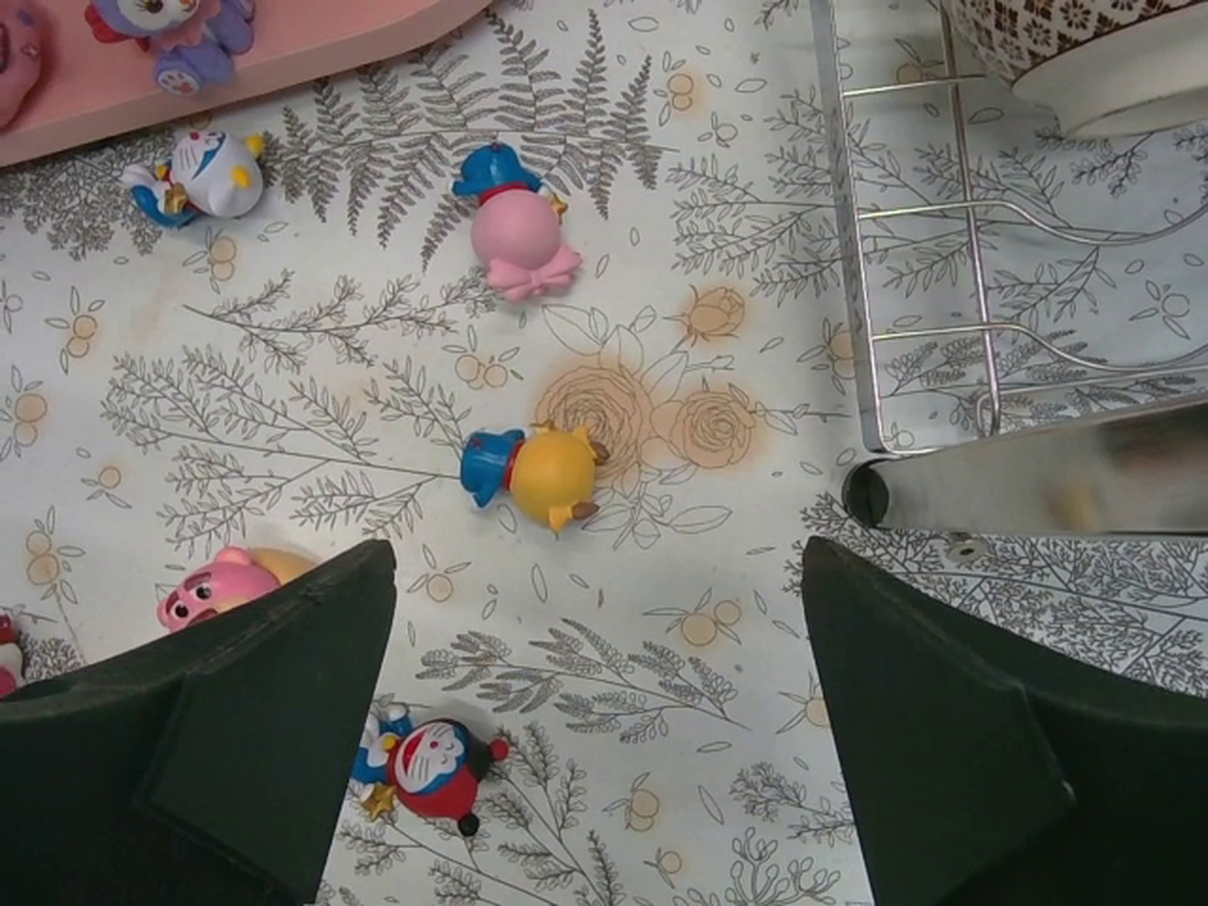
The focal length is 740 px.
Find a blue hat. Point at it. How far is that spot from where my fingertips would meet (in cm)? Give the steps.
Where the fingertips would meet: pixel (597, 557), depth: about 14.9 cm
Blue hat: pixel (487, 452), depth: about 23.5 cm
Forward = object depth - fingertip depth = 23.5 - 14.9 = 8.6 cm
Right of the fingertips: about -3.6 cm
Down from the fingertips: about -2.2 cm
Straight-line distance = sqrt(forward^2 + right^2 + down^2) = sqrt(8.6^2 + (-3.6)^2 + (-2.2)^2) = 9.6 cm
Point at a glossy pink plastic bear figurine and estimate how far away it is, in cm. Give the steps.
Location: (518, 221)
Edge pixels: (489, 146), (543, 291)
Size in the image = sqrt((543 - 489)^2 + (291 - 146)^2) = 155 px
Real size: about 5.0 cm
Depth = focal length * real size / size in the image = 740 * 5.0 / 155 = 23.9 cm
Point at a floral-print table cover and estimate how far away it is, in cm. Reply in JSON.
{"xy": [270, 378], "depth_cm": 26.8}
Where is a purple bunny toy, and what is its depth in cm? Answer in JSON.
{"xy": [195, 36], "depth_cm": 22.8}
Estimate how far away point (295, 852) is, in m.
0.101
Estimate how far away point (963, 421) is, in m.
0.243
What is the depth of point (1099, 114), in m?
0.174
